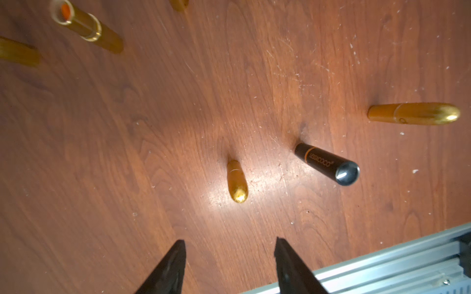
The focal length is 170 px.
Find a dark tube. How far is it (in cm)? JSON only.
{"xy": [337, 167], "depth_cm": 13.5}
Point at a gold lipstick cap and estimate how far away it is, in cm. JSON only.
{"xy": [395, 114], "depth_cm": 17.0}
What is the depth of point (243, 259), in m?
0.241
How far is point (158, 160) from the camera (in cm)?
20.3
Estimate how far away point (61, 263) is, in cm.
23.1
